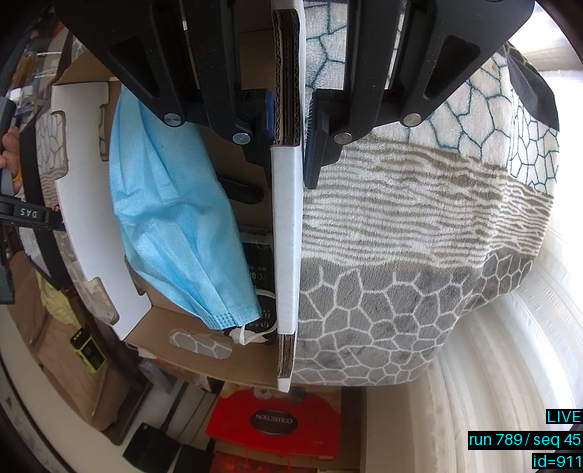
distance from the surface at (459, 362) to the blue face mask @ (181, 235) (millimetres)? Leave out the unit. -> 373
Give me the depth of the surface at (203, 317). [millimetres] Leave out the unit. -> 121
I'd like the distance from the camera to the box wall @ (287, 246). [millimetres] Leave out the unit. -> 87
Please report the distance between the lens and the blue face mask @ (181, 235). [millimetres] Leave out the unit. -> 101
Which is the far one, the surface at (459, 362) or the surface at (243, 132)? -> surface at (459, 362)
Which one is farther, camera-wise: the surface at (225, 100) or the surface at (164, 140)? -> surface at (164, 140)
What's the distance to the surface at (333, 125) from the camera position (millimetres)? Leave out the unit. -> 73
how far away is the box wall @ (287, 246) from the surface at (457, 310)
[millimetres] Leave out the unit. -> 192
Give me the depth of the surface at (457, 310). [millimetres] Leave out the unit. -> 167
